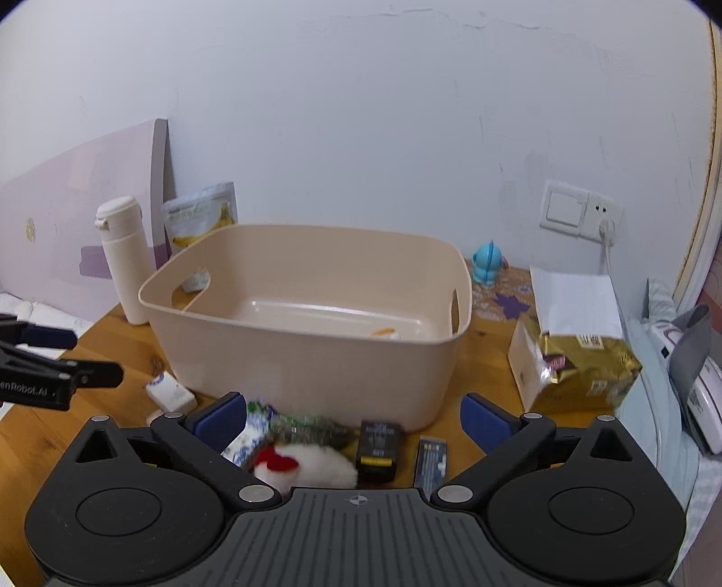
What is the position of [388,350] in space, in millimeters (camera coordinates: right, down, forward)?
(21, 21, 221)

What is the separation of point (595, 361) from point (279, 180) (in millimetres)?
606

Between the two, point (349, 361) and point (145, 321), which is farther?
point (145, 321)

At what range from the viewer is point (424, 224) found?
600mm

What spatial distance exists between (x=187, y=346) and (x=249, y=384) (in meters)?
0.064

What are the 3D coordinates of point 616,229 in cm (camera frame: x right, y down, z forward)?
(49.9, -17.2, 49.2)

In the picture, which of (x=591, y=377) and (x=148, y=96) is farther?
(x=148, y=96)

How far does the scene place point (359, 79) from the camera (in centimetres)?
47.7

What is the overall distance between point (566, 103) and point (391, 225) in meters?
0.408

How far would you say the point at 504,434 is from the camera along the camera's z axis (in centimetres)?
9.6

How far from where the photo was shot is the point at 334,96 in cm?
50.3

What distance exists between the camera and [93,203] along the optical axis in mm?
651

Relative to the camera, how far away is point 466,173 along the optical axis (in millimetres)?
530

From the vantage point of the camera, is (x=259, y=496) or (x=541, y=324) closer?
(x=259, y=496)

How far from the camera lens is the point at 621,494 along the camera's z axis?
46 millimetres

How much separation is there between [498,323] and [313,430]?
1.012 feet

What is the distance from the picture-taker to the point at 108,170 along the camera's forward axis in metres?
0.608
